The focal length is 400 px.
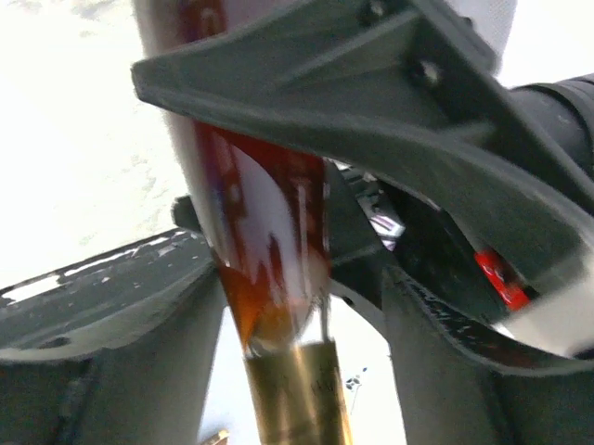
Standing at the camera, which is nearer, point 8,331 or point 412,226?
point 412,226

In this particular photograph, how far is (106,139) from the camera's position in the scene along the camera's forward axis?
0.278 m

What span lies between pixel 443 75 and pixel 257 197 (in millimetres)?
60

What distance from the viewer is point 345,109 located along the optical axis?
105mm

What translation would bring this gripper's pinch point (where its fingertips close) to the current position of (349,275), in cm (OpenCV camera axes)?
(1.7, 0.3, 0.8)

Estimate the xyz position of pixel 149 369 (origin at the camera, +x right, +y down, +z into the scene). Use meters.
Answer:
(-0.030, 0.030, 0.084)

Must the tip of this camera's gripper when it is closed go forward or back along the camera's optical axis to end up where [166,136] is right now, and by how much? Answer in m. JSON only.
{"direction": "forward", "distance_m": 0.154}

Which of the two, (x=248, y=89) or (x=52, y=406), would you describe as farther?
(x=248, y=89)

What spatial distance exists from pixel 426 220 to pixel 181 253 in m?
0.274

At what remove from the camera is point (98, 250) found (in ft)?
1.037

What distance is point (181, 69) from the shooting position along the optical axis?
11.1 cm

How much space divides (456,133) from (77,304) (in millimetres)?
325

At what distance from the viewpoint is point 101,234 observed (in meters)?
0.311

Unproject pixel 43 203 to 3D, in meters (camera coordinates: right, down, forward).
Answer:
(-0.167, -0.013, 0.274)

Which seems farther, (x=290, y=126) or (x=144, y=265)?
(x=144, y=265)

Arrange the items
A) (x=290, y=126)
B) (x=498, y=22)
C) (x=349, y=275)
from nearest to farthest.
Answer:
1. (x=290, y=126)
2. (x=349, y=275)
3. (x=498, y=22)

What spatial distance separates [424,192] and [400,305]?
0.037 metres

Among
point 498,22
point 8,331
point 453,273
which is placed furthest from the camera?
point 498,22

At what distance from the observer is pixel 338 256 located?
0.529ft

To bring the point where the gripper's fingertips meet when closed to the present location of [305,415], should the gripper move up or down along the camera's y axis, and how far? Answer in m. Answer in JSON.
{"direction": "down", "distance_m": 0.034}

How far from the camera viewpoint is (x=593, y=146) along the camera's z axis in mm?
129

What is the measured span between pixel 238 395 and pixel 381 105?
505mm

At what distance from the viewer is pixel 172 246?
35.7cm

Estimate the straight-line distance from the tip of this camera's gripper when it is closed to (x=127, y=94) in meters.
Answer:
0.198

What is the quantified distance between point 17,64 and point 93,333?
21.4 cm

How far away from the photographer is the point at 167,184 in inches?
12.78

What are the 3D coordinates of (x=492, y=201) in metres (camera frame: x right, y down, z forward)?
(0.043, -0.005, 0.086)
